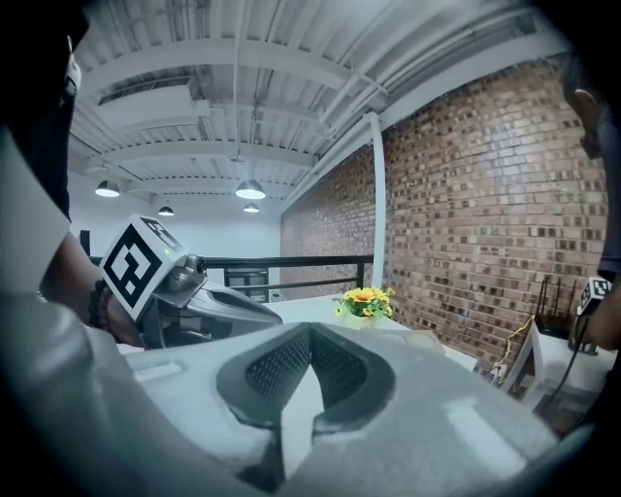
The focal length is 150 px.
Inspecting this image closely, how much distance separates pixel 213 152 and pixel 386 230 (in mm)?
3013

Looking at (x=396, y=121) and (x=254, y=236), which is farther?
(x=254, y=236)

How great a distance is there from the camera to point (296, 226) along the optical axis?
13.543ft

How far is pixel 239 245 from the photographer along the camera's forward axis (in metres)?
5.143

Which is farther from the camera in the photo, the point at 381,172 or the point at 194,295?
the point at 381,172

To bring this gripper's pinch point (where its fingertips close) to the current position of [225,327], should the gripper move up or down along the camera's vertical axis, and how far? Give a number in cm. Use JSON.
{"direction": "down", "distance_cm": 2.2}

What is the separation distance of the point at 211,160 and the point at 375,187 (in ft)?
11.302

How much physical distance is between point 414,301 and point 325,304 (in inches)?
33.21

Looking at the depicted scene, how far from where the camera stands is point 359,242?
1.740 meters

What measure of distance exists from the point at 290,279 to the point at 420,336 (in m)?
4.443

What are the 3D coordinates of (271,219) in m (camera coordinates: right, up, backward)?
(-1.592, 1.135, -5.555)

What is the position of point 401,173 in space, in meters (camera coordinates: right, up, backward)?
(0.835, 0.710, -1.168)

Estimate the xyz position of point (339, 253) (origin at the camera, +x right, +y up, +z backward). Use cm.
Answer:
(39.9, -7.2, -214.8)

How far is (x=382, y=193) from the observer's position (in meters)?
1.218

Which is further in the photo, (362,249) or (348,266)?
(348,266)

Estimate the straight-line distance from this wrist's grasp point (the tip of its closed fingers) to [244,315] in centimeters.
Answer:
6.9

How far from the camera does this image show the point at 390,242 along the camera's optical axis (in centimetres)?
132.1

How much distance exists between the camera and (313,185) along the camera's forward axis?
3.001 meters

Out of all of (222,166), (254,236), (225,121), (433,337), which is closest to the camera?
(433,337)

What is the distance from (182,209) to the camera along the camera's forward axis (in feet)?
13.674

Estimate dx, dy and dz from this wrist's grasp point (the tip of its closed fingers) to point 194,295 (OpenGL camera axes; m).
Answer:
(-0.111, 0.006, -0.015)

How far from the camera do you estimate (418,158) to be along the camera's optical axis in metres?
0.981

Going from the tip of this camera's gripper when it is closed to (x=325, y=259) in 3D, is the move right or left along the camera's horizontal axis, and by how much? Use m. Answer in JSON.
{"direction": "right", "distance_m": 0.122}

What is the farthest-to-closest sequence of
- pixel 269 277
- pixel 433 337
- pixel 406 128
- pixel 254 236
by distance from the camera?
pixel 269 277 > pixel 254 236 > pixel 406 128 > pixel 433 337

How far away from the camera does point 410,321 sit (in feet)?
3.485

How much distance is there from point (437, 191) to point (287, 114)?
186.2 centimetres

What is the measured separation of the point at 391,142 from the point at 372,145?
292 millimetres
